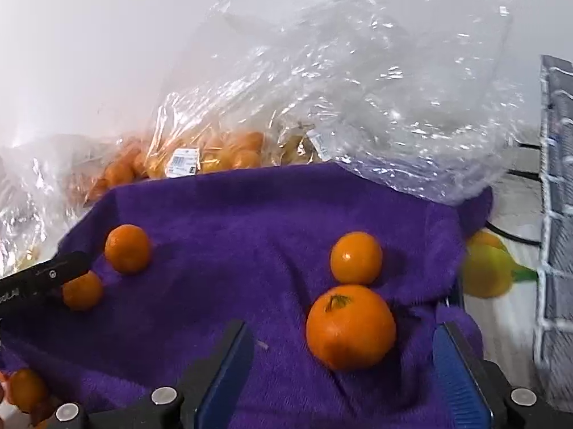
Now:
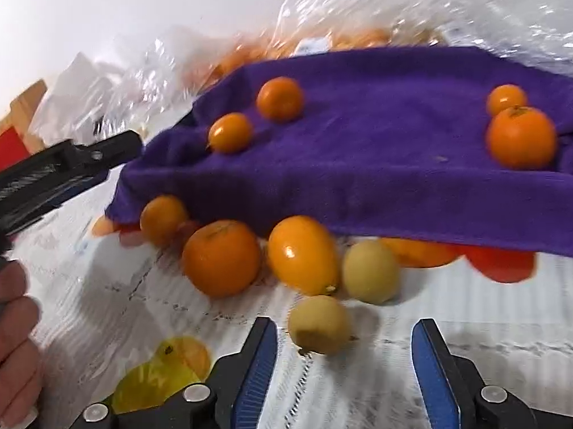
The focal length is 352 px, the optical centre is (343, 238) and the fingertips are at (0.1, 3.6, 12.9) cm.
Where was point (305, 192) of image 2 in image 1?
[124, 390]
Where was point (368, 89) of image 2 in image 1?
[222, 225]
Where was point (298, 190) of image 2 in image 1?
[119, 389]
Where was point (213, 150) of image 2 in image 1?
[68, 308]
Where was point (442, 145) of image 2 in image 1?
[271, 322]
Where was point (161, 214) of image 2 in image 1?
[20, 387]
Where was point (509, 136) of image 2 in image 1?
[327, 336]
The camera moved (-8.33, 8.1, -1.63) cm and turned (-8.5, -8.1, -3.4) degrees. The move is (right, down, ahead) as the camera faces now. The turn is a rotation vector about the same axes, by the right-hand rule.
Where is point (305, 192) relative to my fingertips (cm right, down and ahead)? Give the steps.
In image 1: (124, 390)
Lens distortion: too large to triangulate
Depth ~ 18.1 cm
Right of the camera = (x - centre x) * depth / focal length = (305 - 343) * 18.1 / 352 = -2.0 cm
Down from the camera = (y - centre y) * depth / focal length = (192 - 238) * 18.1 / 352 = -2.4 cm
Offset = (right, down, depth) - fingertips = (-2.0, -2.4, 18.1) - (0.1, 3.6, 12.9) = (-2.1, -6.0, 5.2) cm
Is that point where the fingertips would close? no
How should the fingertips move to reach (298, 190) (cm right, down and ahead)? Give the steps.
In image 1: (119, 389)
Lens distortion: too large to triangulate
Depth ~ 18.1 cm
Right of the camera = (x - centre x) * depth / focal length = (298 - 343) * 18.1 / 352 = -2.3 cm
Down from the camera = (y - centre y) * depth / focal length = (190 - 238) * 18.1 / 352 = -2.5 cm
Offset = (right, down, depth) - fingertips = (-2.3, -2.5, 18.1) - (0.1, 3.6, 12.9) = (-2.4, -6.1, 5.2) cm
Is that point where the fingertips would close? no
